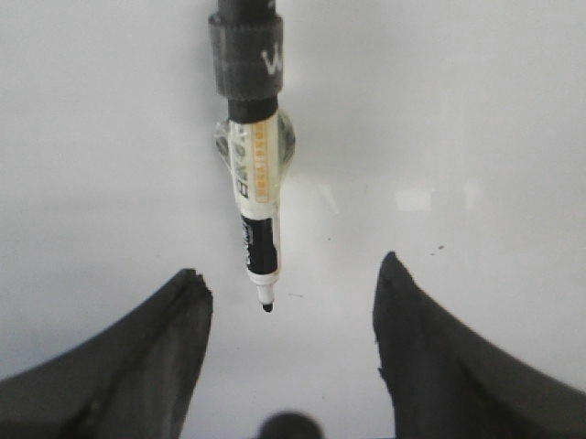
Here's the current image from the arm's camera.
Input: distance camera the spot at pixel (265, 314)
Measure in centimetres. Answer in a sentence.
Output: The spot at pixel (265, 314) lies at roughly 24.3 cm from the camera.
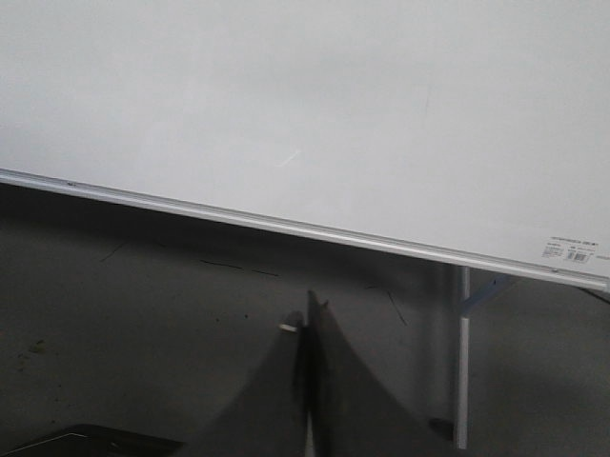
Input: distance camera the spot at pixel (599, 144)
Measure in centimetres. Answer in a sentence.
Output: The spot at pixel (599, 144) lies at roughly 40.8 cm from the camera.
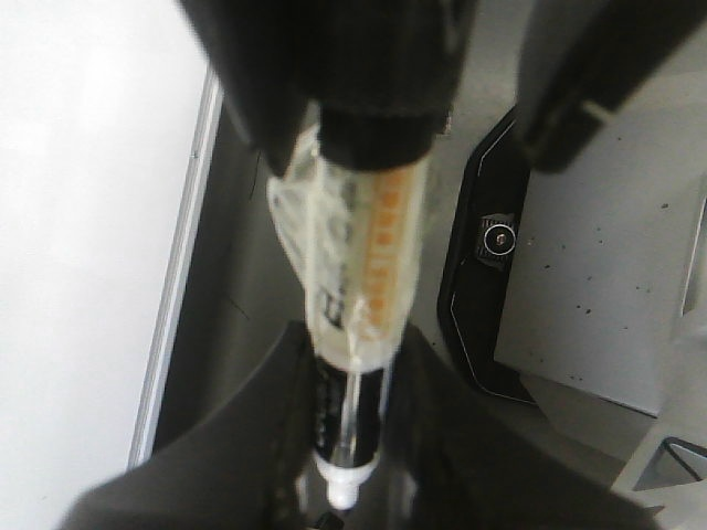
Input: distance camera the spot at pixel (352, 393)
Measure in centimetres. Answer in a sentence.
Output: The spot at pixel (352, 393) lies at roughly 9.5 cm from the camera.
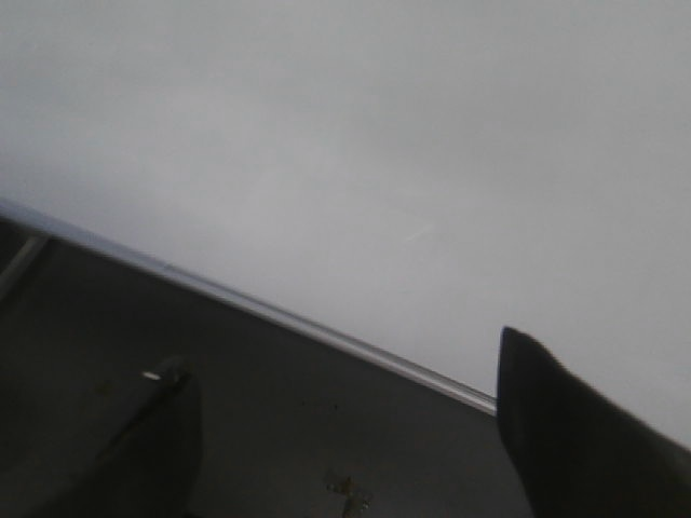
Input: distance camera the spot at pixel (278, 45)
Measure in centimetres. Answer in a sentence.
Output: The spot at pixel (278, 45) lies at roughly 34.6 cm from the camera.
